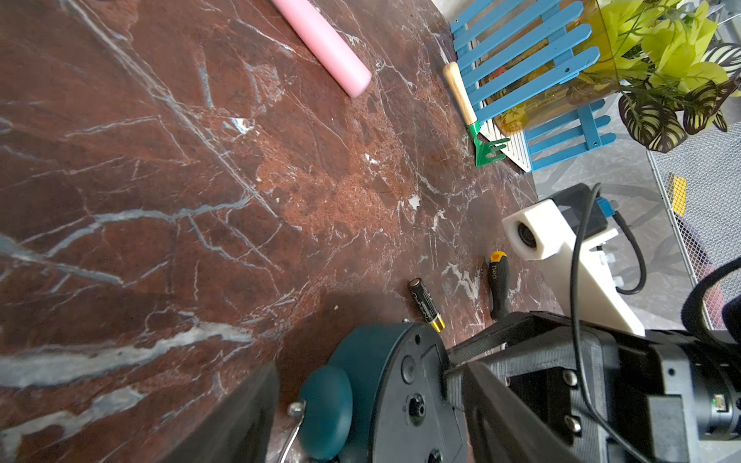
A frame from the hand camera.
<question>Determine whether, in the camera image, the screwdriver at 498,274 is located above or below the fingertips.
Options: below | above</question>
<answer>above</answer>
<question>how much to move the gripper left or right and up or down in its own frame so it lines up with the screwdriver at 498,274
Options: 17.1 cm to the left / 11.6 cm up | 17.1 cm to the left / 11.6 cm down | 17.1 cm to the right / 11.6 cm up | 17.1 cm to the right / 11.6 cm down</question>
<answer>17.1 cm to the right / 11.6 cm down</answer>
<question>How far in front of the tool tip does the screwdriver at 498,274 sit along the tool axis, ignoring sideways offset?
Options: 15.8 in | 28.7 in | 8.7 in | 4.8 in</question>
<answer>8.7 in</answer>
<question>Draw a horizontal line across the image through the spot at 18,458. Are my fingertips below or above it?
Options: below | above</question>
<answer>above</answer>
